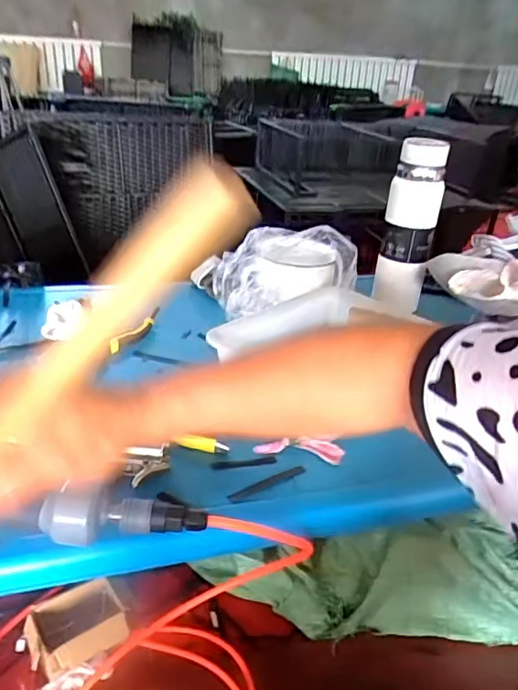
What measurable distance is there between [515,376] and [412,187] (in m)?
0.633

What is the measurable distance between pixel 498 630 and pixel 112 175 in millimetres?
1782

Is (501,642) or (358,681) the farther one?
(501,642)

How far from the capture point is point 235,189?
216.1cm

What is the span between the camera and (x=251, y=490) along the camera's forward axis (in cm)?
53.9

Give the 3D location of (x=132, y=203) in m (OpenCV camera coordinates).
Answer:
(-0.478, -0.533, 2.035)

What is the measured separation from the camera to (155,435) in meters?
0.308

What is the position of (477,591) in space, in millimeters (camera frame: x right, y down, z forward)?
(367, 414, 906)

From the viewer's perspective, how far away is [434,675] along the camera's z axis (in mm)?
861

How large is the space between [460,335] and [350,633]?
0.760 m

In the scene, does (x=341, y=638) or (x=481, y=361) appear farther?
(x=341, y=638)

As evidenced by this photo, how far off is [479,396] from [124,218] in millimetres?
1914

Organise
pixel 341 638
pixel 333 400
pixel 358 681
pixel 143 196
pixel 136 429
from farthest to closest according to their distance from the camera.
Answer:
pixel 143 196 > pixel 341 638 > pixel 358 681 > pixel 333 400 > pixel 136 429

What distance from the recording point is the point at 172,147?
216.0 centimetres

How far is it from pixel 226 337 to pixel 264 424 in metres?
0.331

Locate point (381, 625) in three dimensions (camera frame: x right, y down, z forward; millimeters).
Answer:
(208, 478, 918)

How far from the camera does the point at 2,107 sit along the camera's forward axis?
191.4cm

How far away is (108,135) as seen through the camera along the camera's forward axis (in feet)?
6.341

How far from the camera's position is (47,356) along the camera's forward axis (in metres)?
0.760

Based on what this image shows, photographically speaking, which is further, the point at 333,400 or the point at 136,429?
the point at 333,400

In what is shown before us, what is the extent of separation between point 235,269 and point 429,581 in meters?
0.621

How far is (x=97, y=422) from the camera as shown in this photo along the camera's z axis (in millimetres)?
278

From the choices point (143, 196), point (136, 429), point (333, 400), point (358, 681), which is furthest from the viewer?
point (143, 196)
